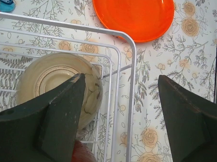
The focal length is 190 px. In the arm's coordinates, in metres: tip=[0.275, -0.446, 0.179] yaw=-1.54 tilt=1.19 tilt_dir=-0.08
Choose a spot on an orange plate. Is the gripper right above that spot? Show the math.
Orange plate: at (134, 2)
Spot straight below the gripper: (101, 91)
Offset right in the image ≈ 0.061 m
Offset up in the image ≈ 0.171 m
Image right, in the arm's axes = (cos(yaw), sin(yaw)) = (cos(-1.54), sin(-1.54)) = (0.031, -1.000)
Image up, in the arm's axes = (-sin(yaw), cos(yaw)) = (1.000, 0.031)
Move = offset right × image right + offset up × image up = 0.061 × (0.031, -1.000) + 0.171 × (1.000, 0.031) = (0.173, -0.056) m
Target = tip + move = (0.275, -0.446) + (0.173, -0.056) = (0.448, -0.502) m
Distance to move = √(0.173² + (-0.056)²) = 0.182 m
Lined up (within 0.02 m)? 0.182 ≥ 0.02, so no
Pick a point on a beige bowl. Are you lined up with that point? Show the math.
Beige bowl: at (55, 81)
Spot straight below the gripper: (101, 91)
Offset right in the image ≈ -0.056 m
Offset up in the image ≈ 0.008 m
Image right, in the arm's axes = (cos(yaw), sin(yaw)) = (cos(-1.54), sin(-1.54)) = (0.031, -1.000)
Image up, in the arm's axes = (-sin(yaw), cos(yaw)) = (1.000, 0.031)
Move = offset right × image right + offset up × image up = -0.056 × (0.031, -1.000) + 0.008 × (1.000, 0.031) = (0.006, 0.056) m
Target = tip + move = (0.275, -0.446) + (0.006, 0.056) = (0.281, -0.390) m
Distance to move = √(0.006² + 0.056²) = 0.056 m
Lined up (within 0.02 m)? 0.056 ≥ 0.02, so no
